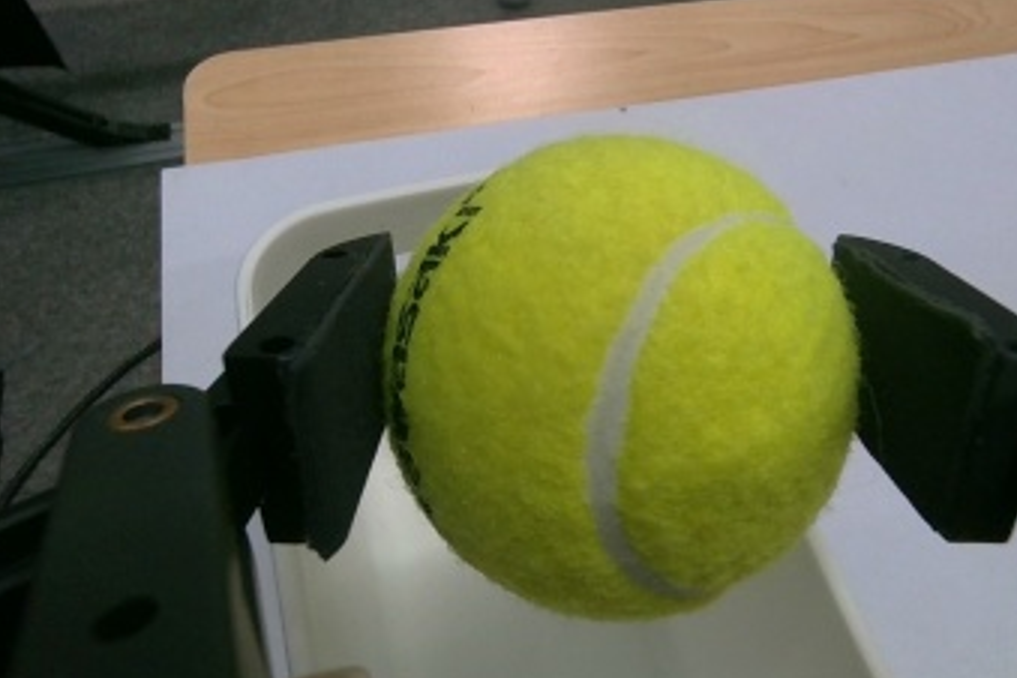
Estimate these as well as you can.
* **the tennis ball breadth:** 5.4 centimetres
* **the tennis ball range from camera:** 6.0 centimetres
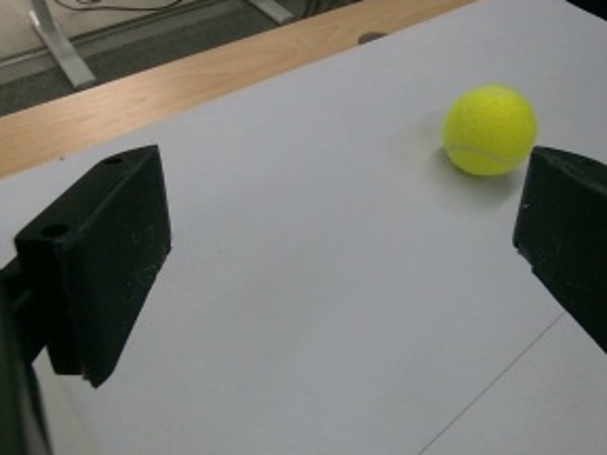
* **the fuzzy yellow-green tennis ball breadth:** 6.2 centimetres
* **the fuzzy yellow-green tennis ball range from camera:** 31.3 centimetres
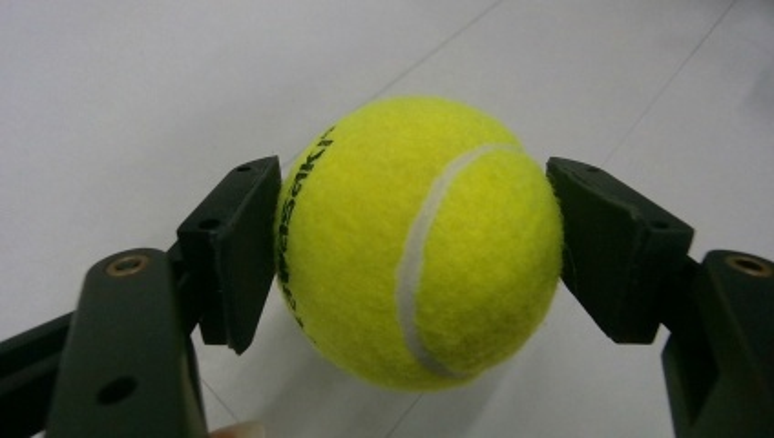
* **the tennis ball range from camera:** 6.0 centimetres
